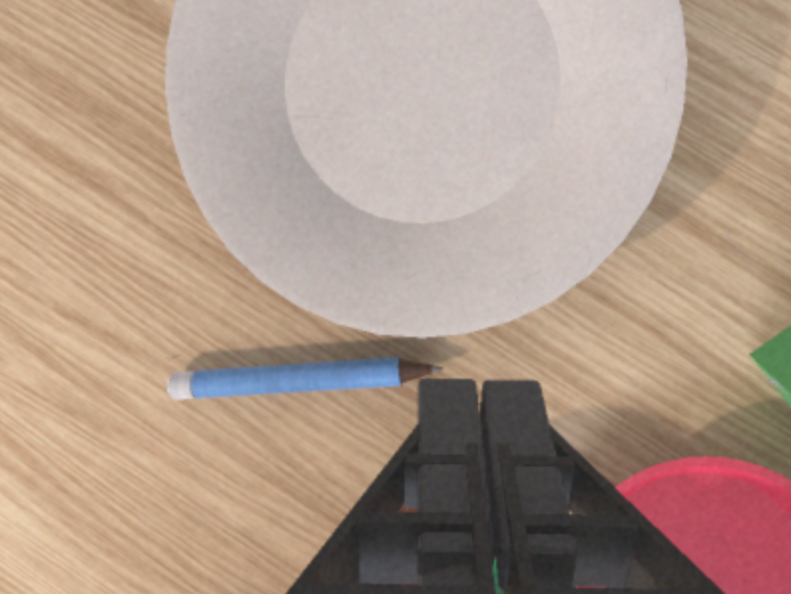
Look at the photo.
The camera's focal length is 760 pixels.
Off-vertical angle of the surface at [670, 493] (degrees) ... 90
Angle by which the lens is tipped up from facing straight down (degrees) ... 12
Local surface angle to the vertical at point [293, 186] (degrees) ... 62
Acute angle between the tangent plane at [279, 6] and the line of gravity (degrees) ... 62
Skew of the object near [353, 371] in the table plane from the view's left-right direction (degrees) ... 6
